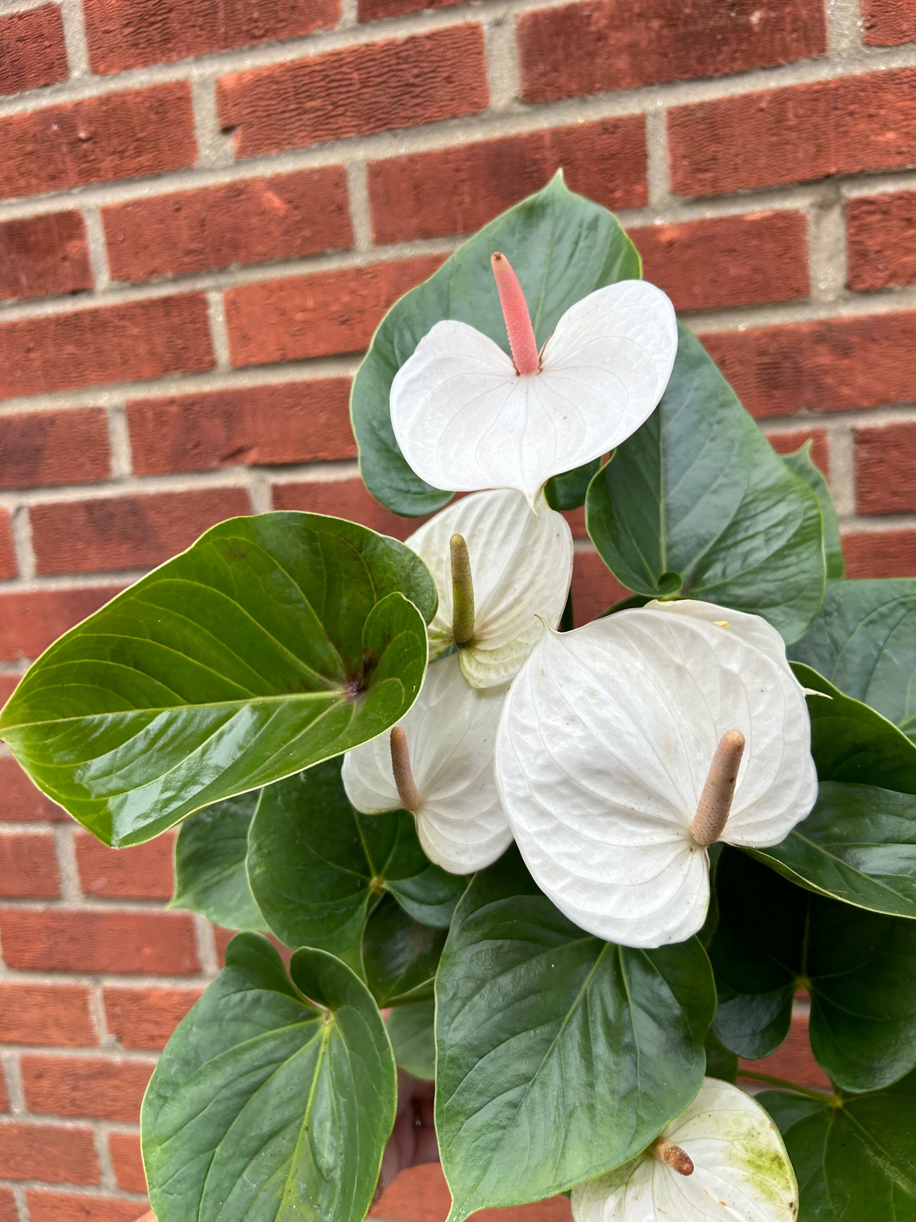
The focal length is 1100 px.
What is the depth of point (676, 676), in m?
0.45
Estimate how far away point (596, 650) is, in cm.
45.5
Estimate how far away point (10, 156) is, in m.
0.83
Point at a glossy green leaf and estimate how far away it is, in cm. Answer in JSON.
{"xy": [468, 295], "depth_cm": 60.2}
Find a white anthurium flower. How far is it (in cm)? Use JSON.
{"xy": [650, 763], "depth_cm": 44.3}
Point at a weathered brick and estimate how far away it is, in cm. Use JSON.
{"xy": [504, 176], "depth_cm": 75.4}
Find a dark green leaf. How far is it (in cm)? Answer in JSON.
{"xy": [553, 1045], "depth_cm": 48.1}
